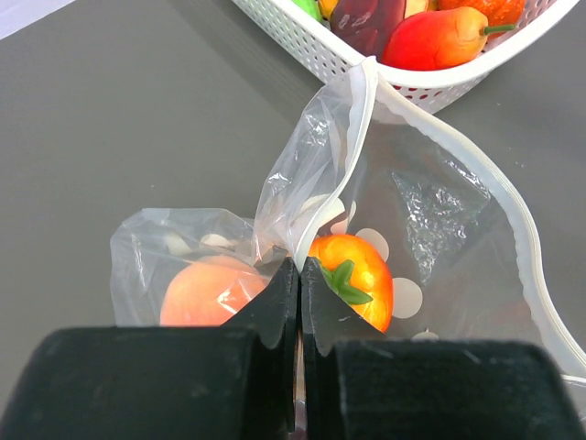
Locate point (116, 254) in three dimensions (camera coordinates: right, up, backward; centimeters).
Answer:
(-15.0, -2.8, -29.5)

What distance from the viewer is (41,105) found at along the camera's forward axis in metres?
0.35

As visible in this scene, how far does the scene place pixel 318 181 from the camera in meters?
0.15

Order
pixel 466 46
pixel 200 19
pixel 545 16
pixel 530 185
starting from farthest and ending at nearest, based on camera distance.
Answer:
pixel 200 19
pixel 530 185
pixel 545 16
pixel 466 46

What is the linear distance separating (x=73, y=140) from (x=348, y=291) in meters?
0.30

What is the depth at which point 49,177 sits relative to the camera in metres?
0.33

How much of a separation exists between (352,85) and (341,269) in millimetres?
103

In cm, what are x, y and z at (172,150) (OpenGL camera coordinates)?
(-11.6, 6.5, -33.0)

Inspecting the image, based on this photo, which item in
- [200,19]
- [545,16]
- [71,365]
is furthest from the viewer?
[200,19]

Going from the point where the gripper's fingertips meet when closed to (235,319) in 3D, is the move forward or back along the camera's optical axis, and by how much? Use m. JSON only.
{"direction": "back", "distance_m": 0.064}

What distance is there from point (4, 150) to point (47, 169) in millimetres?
52

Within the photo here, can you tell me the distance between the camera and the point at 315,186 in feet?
0.48

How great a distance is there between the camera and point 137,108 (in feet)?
1.15

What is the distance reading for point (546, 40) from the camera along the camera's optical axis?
0.36m

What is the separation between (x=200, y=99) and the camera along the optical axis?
0.35 metres

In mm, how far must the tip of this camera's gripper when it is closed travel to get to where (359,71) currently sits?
87

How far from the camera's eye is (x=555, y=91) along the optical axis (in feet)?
1.10

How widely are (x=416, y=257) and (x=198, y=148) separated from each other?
0.700 feet

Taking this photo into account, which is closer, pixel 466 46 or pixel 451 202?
pixel 466 46

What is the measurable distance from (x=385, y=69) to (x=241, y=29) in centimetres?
20.9

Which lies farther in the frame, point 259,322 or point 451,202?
point 451,202

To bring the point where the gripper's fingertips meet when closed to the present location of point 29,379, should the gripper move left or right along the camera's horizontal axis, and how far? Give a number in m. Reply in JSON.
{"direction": "left", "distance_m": 0.025}

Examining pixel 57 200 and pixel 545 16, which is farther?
pixel 57 200

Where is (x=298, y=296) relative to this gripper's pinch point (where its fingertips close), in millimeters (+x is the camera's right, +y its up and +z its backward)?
(-1, -3, 43)

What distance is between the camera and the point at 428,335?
10.37 inches

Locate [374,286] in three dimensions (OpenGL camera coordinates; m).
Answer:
(0.045, -0.038, -0.209)

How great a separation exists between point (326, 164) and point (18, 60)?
0.41 m
